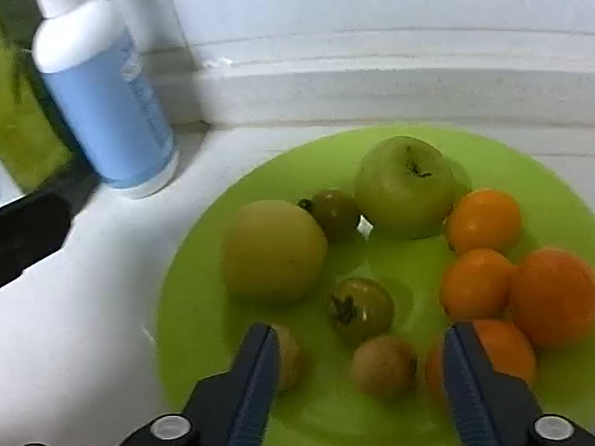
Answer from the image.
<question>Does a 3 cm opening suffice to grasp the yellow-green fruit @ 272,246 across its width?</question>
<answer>No.</answer>
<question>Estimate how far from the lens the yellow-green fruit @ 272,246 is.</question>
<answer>Roughly 21.2 cm from the viewpoint.</answer>
